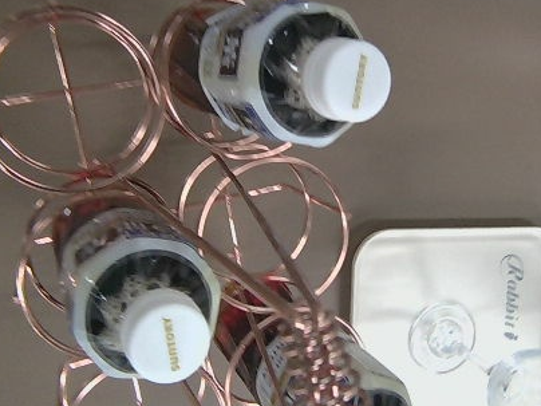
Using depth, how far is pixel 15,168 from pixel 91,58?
9.9cm
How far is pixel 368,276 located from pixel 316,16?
32.6cm
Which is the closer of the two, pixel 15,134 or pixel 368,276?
Pixel 15,134
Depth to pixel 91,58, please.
47.6cm
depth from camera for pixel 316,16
28.1cm
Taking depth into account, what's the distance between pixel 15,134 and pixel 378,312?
33.9cm
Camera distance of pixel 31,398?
50.0cm
